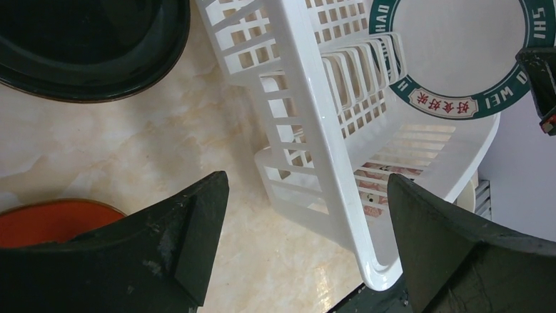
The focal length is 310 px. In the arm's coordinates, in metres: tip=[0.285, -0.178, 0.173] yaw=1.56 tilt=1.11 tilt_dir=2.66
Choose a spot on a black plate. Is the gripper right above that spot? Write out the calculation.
Black plate: at (93, 23)
Spot straight below the gripper: (183, 170)
Offset right in the picture: about -0.072 m
Offset up in the picture: about 0.101 m
Picture right, in the arm's axes = (cos(yaw), sin(yaw)) = (cos(1.56), sin(1.56)) = (0.011, 1.000)
Picture up, in the arm's axes = (-sin(yaw), cos(yaw)) = (-1.000, 0.011)
Move = offset right * picture right + offset up * picture up = -0.072 * (0.011, 1.000) + 0.101 * (-1.000, 0.011) = (-0.102, -0.071) m
Target = tip + move = (0.285, -0.178) + (-0.102, -0.071) = (0.183, -0.249) m
Length of the move = sqrt((-0.102)^2 + (-0.071)^2) = 0.124 m
Lined up (within 0.02 m)? 0.124 >= 0.02, so no
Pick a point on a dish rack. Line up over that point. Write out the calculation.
Dish rack: at (282, 16)
Spot straight below the gripper: (183, 170)
Offset right in the picture: about -0.009 m (measured in the arm's xy plane; from this camera angle, the point appears right of the landing spot)
Offset up in the picture: about 0.082 m
Picture right, in the arm's axes = (cos(yaw), sin(yaw)) = (cos(1.56), sin(1.56)) = (0.011, 1.000)
Picture up, in the arm's axes = (-sin(yaw), cos(yaw)) = (-1.000, 0.011)
Move = offset right * picture right + offset up * picture up = -0.009 * (0.011, 1.000) + 0.082 * (-1.000, 0.011) = (-0.082, -0.008) m
Target = tip + move = (0.285, -0.178) + (-0.082, -0.008) = (0.203, -0.186) m
Length of the move = sqrt((-0.082)^2 + (-0.008)^2) = 0.082 m
Lined up before moving (within 0.02 m)? 0.082 >= 0.02, so no
